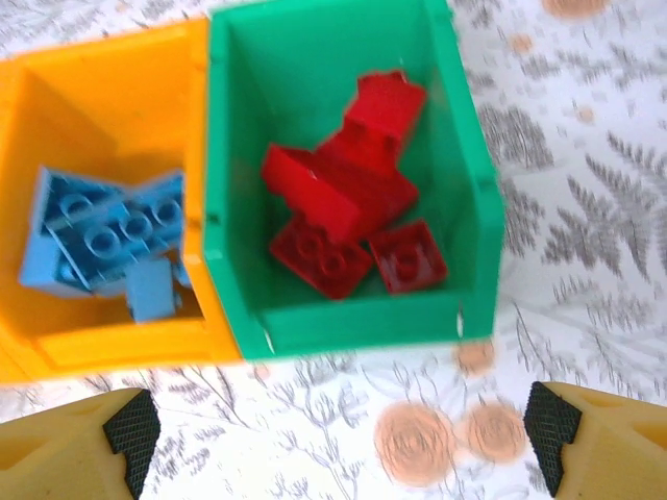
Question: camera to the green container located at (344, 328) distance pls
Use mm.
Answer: About 188 mm.

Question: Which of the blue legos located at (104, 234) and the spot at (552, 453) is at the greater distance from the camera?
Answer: The blue legos located at (104, 234).

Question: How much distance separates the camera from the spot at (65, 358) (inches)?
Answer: About 8.3 in.

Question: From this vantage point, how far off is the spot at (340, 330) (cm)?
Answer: About 18.8 cm.

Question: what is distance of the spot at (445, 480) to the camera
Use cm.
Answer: About 19.8 cm.

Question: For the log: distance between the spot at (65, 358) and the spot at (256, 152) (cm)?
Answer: About 14.9 cm.

